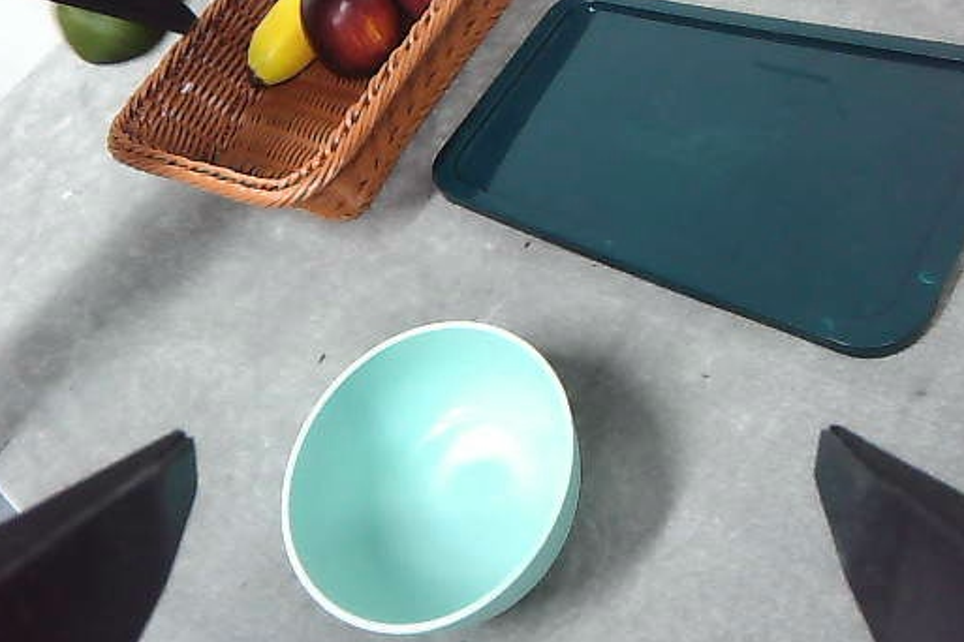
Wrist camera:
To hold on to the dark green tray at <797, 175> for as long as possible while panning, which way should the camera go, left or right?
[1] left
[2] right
2
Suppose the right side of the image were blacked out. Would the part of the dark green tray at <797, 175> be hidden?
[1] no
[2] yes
2
